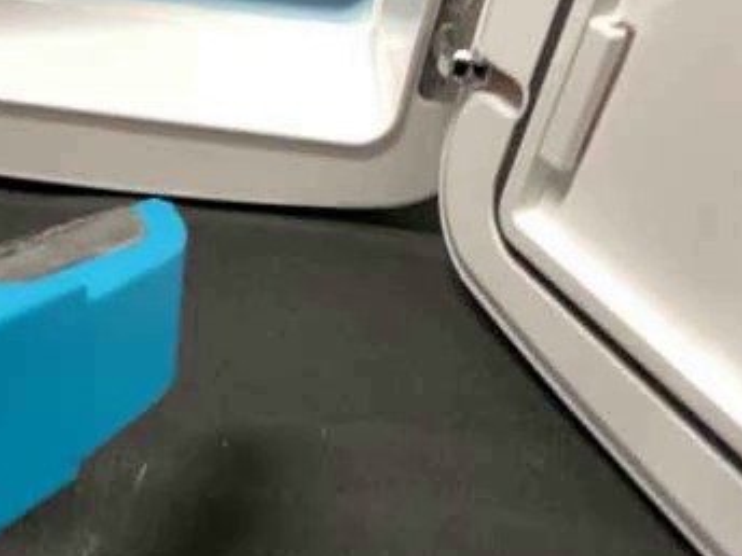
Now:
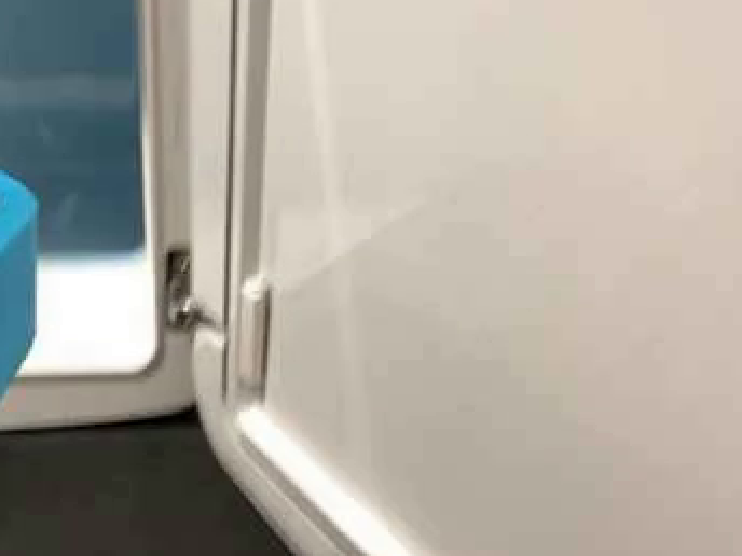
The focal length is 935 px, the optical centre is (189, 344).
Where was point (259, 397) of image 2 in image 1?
[560, 188]
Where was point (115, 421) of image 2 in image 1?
[315, 207]
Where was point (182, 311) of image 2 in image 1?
[461, 60]
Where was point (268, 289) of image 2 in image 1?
[632, 29]
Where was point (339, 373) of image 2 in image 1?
out of view
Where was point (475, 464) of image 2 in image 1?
out of view
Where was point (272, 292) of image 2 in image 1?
[635, 34]
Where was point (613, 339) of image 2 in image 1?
out of view
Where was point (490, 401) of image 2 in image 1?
out of view
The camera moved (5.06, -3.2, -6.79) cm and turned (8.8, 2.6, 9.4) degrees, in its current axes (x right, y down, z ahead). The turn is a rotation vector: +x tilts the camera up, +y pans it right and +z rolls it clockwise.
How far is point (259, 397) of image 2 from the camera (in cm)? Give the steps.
Same point in image 1: (560, 188)
Lens distortion: small
Without the rotation = (560, 188) rotated by (-8.8, -2.6, -9.4) degrees = (488, 281)
Parallax in x = 488 - 259 = 229 px
Pixels from centre = 488 - 189 = 299 px
Depth = (focal length · move right - pixels from centre · move ahead) / parallax = (935 · 5.06 - 299 · (-6.79)) / 229 = (4731.1 - (-2030.21)) / 229 = 6761.31 / 229 = 29.5 cm
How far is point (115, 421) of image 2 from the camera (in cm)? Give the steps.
Same point in image 1: (315, 207)
Lens distortion: small
Without the rotation = (315, 207) rotated by (-8.8, -2.6, -9.4) degrees = (259, 336)
Parallax in x = 259 - 115 = 144 px
Pixels from centre = 259 - 189 = 70 px
Depth = (focal length · move right - pixels from centre · move ahead) / parallax = (935 · 5.06 - 70 · (-6.79)) / 144 = (4731.1 - (-475.3)) / 144 = 5206.4 / 144 = 36.2 cm
